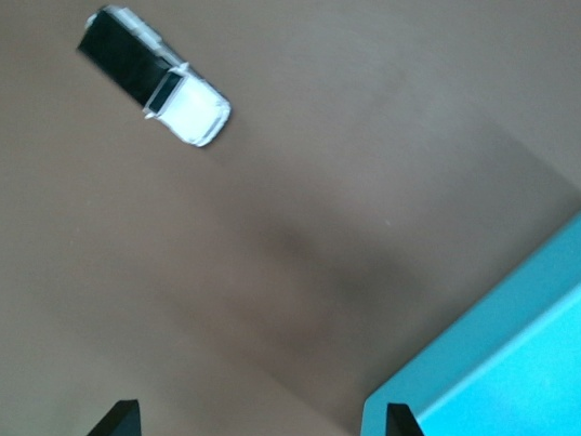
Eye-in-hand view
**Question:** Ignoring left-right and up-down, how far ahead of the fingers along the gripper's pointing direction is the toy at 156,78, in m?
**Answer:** around 0.20 m

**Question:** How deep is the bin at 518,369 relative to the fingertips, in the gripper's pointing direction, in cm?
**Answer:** around 25 cm

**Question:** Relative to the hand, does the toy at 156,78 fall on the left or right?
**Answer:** left

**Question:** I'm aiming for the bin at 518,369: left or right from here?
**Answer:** right

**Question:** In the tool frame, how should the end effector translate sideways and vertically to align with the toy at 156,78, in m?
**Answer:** left: 0.10 m and up: 0.19 m

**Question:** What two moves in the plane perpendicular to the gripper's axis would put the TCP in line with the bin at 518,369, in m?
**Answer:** right: 0.24 m and down: 0.08 m

